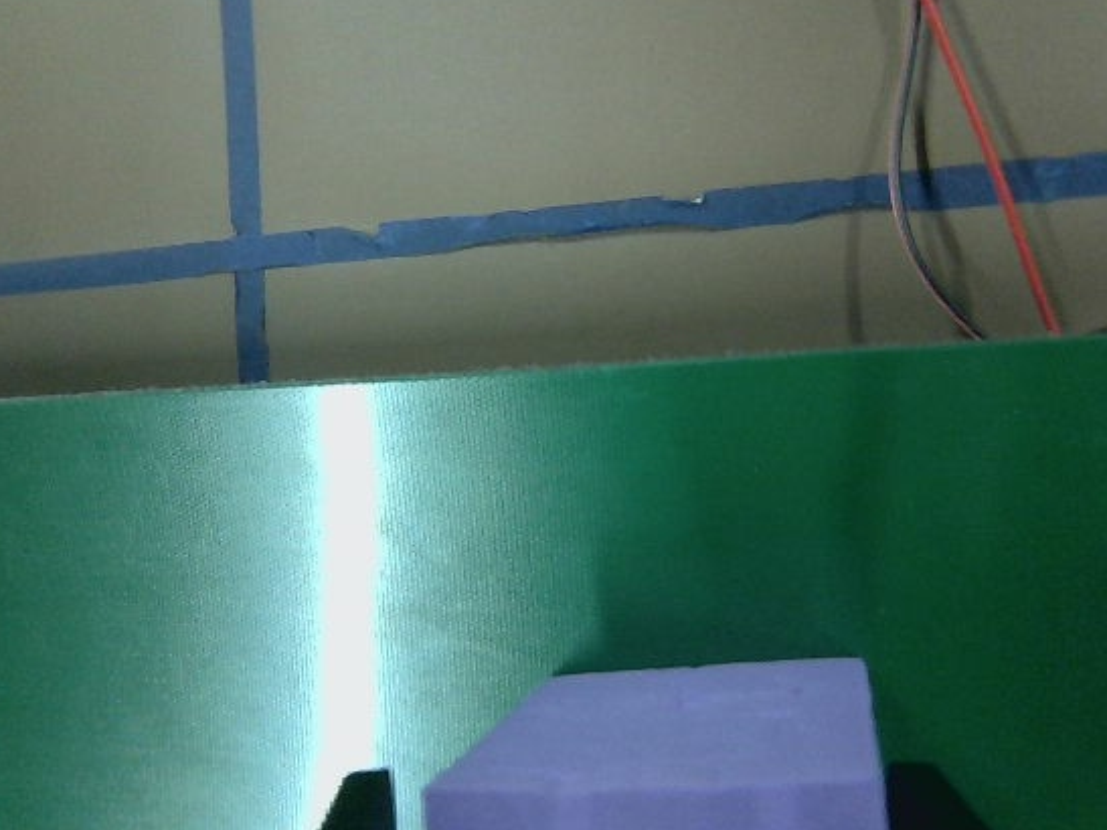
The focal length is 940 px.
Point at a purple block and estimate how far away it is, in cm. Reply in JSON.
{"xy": [662, 804], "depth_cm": 12.1}
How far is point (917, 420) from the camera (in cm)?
16.0
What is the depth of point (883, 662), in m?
0.164
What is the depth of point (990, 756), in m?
0.161
